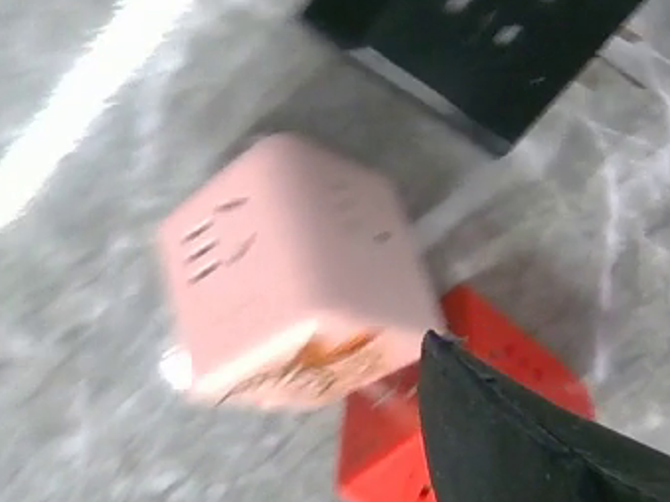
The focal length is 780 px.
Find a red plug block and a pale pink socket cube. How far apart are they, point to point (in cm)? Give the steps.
Red plug block: at (386, 481), depth ≈ 23.4 cm
Pale pink socket cube: at (301, 297), depth ≈ 18.6 cm
Gap in the image plane ≈ 6.5 cm
Depth gap = 23.4 − 18.6 = 4.8 cm
Straight-line distance = √(gap in the image plane² + depth gap²) = √(6.5² + 4.8²) = 8.1 cm
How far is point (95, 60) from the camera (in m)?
0.249
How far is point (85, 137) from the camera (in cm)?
26.3
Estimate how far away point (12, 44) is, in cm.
25.2
